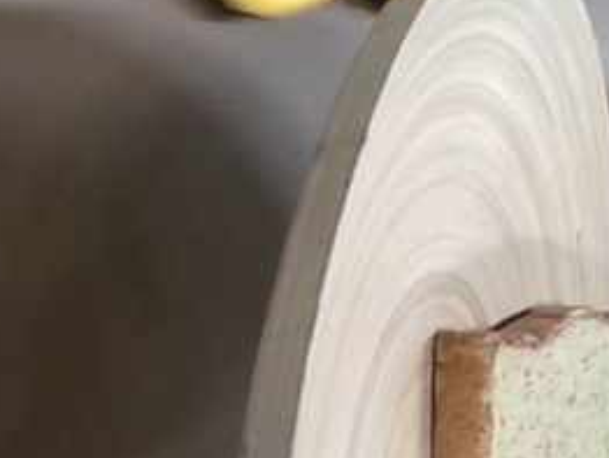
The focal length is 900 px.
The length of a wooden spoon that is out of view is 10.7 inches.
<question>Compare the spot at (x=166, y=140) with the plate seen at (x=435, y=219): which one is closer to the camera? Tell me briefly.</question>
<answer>Should be the plate seen at (x=435, y=219).</answer>
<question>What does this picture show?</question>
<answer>A close-up of a pale round object with curved streaks, with what looks like a piece of bread with a brown crust in front of it, on a grey surface with something yellow at the top edge.</answer>
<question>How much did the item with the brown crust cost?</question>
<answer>The photo can't show what it cost, so I can't tell.</answer>
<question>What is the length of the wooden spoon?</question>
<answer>10.7 inches</answer>
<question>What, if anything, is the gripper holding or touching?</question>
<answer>No gripper is visible, so I can't tell.</answer>
